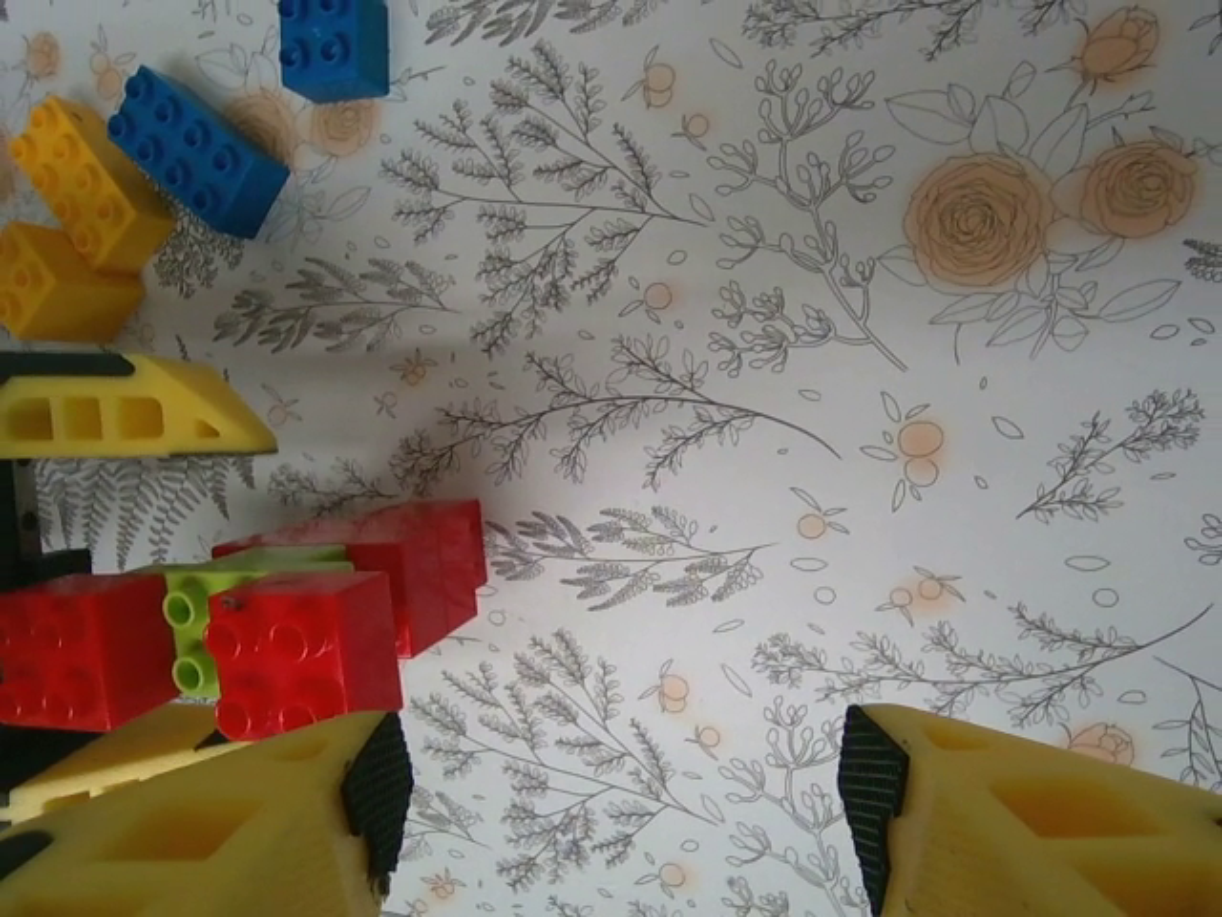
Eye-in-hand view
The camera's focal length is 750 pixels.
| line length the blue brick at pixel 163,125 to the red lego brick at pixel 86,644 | 198 mm |
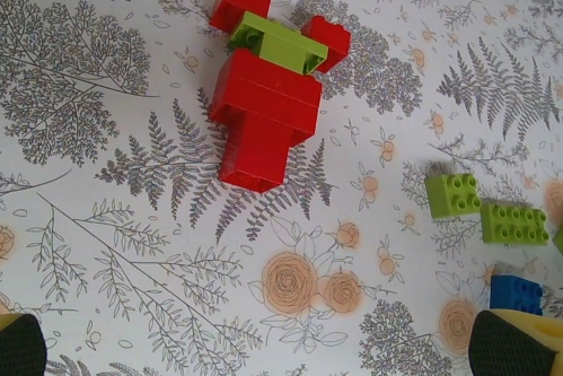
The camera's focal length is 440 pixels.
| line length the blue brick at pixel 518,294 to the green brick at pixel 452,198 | 91 mm |
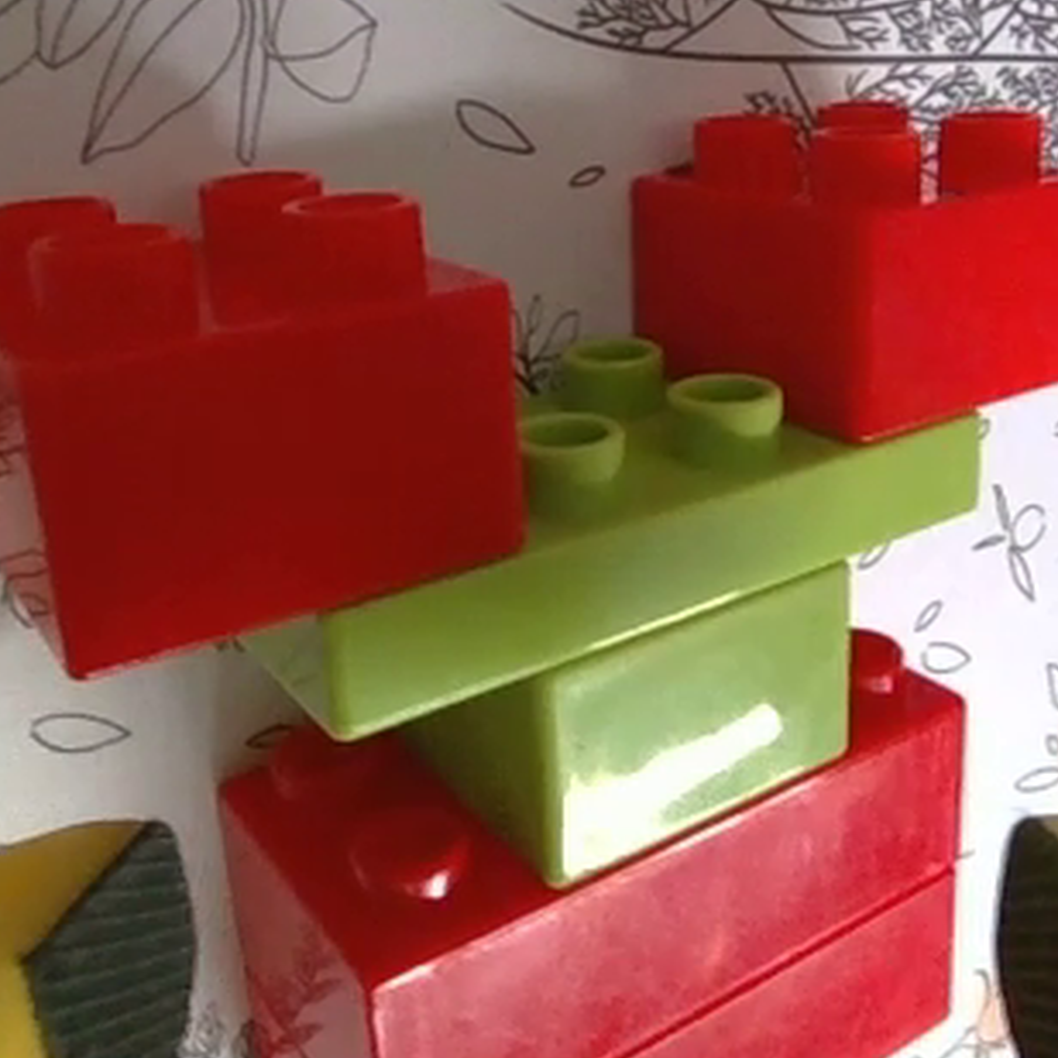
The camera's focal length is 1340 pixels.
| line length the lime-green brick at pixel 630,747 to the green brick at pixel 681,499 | 20 mm |
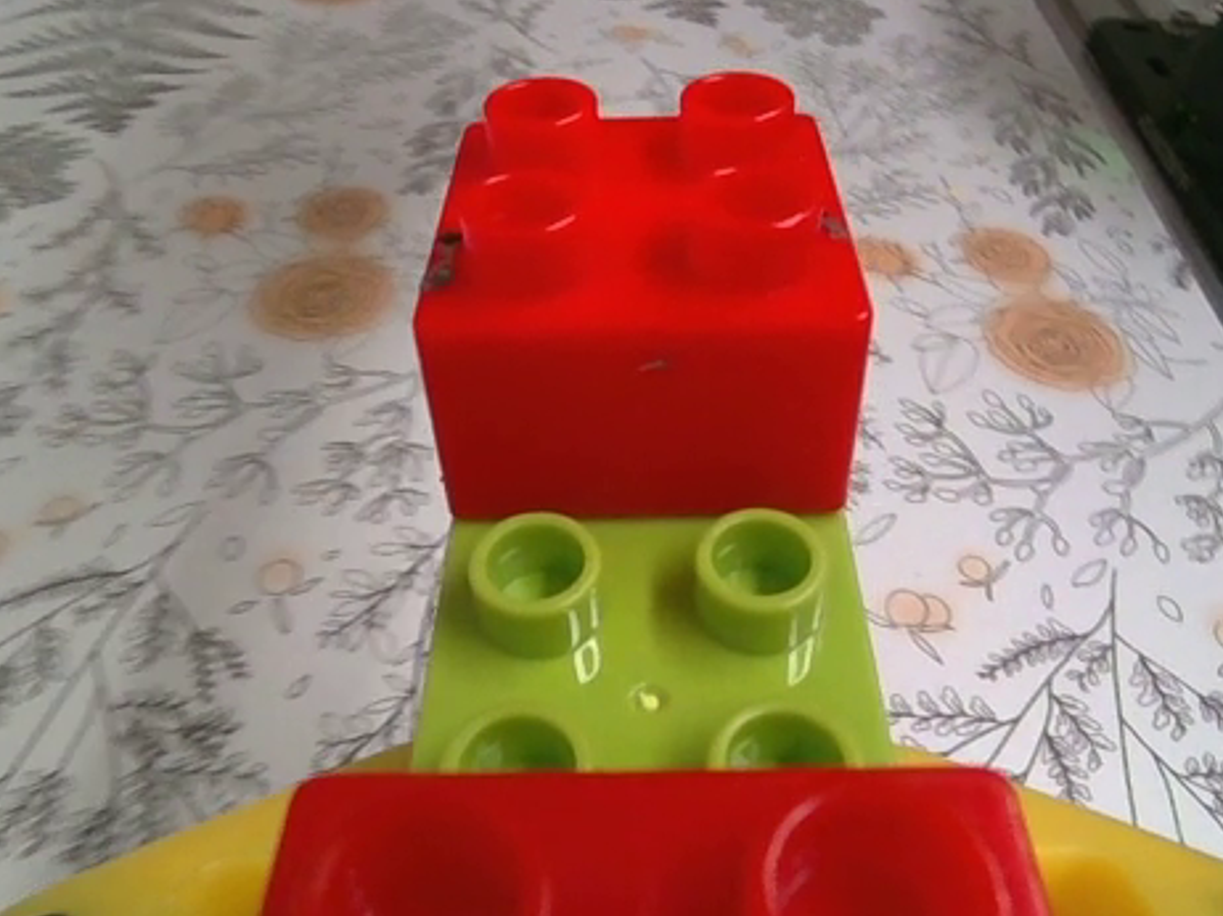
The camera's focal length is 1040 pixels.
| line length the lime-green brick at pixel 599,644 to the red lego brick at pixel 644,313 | 25 mm |
